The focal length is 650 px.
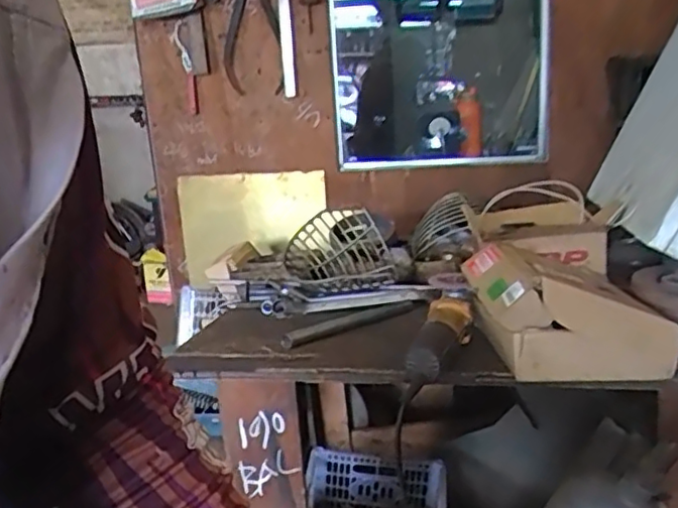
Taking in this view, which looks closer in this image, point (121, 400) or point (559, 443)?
point (121, 400)

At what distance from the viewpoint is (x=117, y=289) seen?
1.042ft

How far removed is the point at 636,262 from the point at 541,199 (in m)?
0.231

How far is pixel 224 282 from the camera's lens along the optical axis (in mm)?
1534

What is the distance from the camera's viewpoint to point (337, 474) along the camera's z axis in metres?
1.568

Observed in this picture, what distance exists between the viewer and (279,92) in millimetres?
1911

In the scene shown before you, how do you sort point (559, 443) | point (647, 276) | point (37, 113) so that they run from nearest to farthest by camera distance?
point (37, 113) < point (647, 276) < point (559, 443)

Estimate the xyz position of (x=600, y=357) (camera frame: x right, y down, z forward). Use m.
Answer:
(0.326, 0.129, 0.809)

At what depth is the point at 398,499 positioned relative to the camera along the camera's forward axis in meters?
1.552

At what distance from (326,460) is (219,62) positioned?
1.137 m

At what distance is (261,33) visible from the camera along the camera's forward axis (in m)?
1.864

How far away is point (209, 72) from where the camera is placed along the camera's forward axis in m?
1.903

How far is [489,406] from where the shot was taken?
1.618 meters

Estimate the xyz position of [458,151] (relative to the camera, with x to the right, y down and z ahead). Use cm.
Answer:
(40.0, -34.3, 217.6)

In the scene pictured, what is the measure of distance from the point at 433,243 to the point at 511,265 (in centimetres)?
52.5

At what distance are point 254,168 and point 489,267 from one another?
1.119 metres

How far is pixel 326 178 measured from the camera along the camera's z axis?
2.020 meters

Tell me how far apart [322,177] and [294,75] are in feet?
1.050

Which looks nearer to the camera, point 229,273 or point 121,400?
point 121,400

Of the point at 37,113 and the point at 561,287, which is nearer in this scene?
the point at 37,113

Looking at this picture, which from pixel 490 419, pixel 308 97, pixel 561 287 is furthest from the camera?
pixel 308 97

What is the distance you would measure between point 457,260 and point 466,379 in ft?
1.611

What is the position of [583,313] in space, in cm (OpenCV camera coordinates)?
(30.4, 7.4, 80.6)
